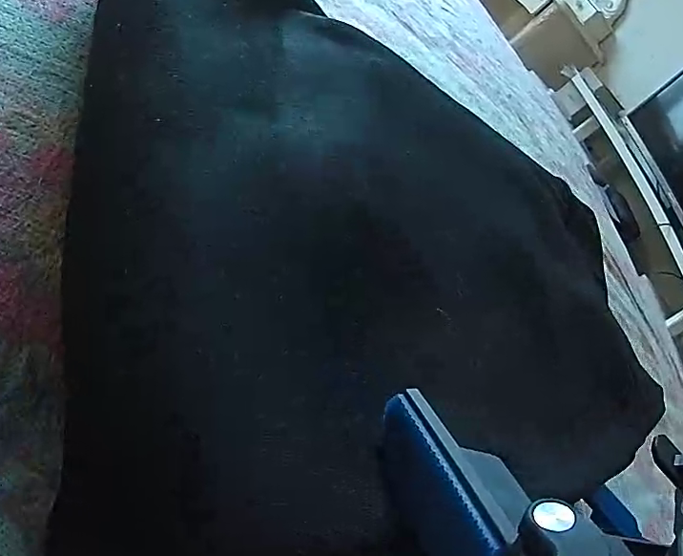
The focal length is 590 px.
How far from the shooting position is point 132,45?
0.13 m

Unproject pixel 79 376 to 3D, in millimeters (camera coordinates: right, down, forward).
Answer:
(-48, 19, 100)

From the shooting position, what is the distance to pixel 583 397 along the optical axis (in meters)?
0.22

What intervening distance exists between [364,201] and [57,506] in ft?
0.37

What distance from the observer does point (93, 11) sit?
0.19 metres

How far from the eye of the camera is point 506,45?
121.9 cm

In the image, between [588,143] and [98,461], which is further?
[588,143]

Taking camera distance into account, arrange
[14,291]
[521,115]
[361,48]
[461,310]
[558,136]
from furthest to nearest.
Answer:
1. [558,136]
2. [521,115]
3. [361,48]
4. [461,310]
5. [14,291]

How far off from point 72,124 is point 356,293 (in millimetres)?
96

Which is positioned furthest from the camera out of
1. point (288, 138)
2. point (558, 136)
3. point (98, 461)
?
point (558, 136)

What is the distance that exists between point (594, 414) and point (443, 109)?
0.468 feet

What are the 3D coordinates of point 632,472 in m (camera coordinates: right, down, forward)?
(0.250, 0.157, 0.422)

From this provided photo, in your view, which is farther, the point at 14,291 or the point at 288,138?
the point at 288,138

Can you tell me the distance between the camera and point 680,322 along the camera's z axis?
62.46 inches

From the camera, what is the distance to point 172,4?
0.15 m

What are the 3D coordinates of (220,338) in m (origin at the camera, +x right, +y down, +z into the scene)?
(-0.023, 0.012, 0.111)

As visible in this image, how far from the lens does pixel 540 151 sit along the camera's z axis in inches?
29.01

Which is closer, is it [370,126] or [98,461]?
[98,461]

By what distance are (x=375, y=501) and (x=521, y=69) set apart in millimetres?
1220

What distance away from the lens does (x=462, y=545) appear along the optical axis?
0.09 m

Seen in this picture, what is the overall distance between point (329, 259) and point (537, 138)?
72.0cm

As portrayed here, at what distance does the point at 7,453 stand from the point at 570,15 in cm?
260.1

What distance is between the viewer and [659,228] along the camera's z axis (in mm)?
1736
